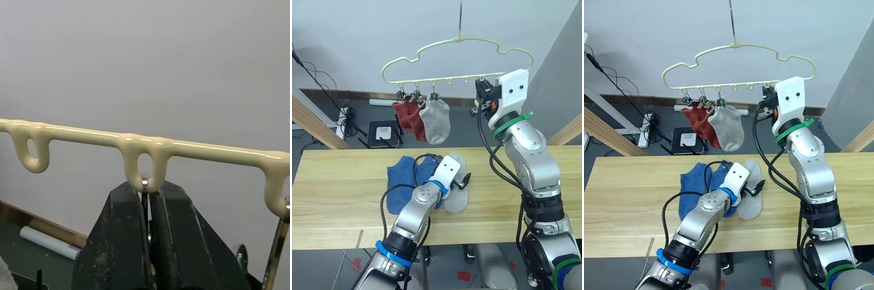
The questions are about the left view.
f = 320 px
From the camera's point of view, how much farther is the surface at column 104, row 142 than the surface at column 230, row 253? Use millimeters.
=> Relative to the camera, the surface at column 104, row 142 is deeper than the surface at column 230, row 253 by 29 mm.
How far off is the surface at column 104, row 142 from the surface at column 137, row 218? Use millimeters.
=> The actual distance between the surface at column 137, row 218 and the surface at column 104, row 142 is close to 31 mm.
What is the distance between the surface at column 281, row 210 and the surface at column 77, row 135, measured point to point? Use millimeters.
=> The estimated distance from the surface at column 77, row 135 to the surface at column 281, row 210 is 64 mm.
How far does the surface at column 126, row 195 sit from the surface at column 230, row 253? Use millimeters.
=> A string stretched from the surface at column 230, row 253 to the surface at column 126, row 195 would measure 29 mm.
hey which is further back, the surface at column 137, row 218 or the surface at column 281, row 210
=> Of the surface at column 137, row 218 and the surface at column 281, row 210, the more remote from the camera is the surface at column 281, row 210.
What's the z-distance of the surface at column 126, row 195 from the camera? Use millimeters.
=> The distance between the lens and the surface at column 126, row 195 is 83 mm.
In this picture, how far from the camera is the surface at column 77, row 135? Use millimeters.
=> Judging by eye, the surface at column 77, row 135 is 95 mm from the camera.
how about the surface at column 22, row 133, is it farther than 200 mm from the camera
True or false?
=> false
